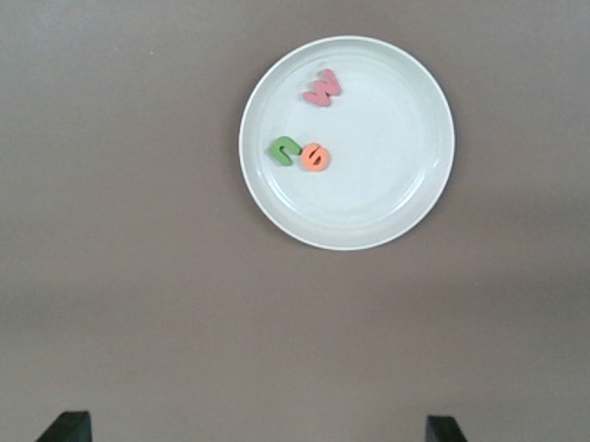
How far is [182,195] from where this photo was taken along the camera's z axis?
1.857ft

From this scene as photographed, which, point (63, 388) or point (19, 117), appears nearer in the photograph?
point (19, 117)

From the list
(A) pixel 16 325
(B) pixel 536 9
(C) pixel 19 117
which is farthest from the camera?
(A) pixel 16 325

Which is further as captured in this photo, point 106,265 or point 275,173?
point 106,265

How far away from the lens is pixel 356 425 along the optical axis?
24.46 inches

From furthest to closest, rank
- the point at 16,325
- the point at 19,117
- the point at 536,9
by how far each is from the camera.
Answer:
1. the point at 16,325
2. the point at 19,117
3. the point at 536,9

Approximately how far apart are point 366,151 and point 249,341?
0.770 ft

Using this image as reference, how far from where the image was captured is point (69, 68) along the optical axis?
1.769 feet

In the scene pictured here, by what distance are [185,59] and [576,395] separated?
533 millimetres

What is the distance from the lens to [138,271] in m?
0.588

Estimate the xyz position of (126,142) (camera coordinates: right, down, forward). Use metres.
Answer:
(-0.164, -0.076, 0.555)

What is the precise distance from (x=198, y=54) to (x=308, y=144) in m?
0.132

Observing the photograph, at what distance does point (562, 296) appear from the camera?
0.574m

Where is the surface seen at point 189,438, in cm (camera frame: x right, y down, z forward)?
(-11.8, 24.4, 63.4)

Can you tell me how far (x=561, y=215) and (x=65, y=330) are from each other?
0.527 m

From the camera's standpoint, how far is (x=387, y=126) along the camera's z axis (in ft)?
1.755

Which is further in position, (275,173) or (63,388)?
(63,388)

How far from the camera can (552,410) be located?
1.988 ft

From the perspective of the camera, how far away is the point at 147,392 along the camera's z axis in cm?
62.2

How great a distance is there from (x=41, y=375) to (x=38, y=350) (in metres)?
0.030

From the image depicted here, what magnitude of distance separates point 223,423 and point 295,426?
8.0 centimetres

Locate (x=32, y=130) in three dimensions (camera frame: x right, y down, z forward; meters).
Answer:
(-0.257, -0.088, 0.555)

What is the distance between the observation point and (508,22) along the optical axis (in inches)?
20.18
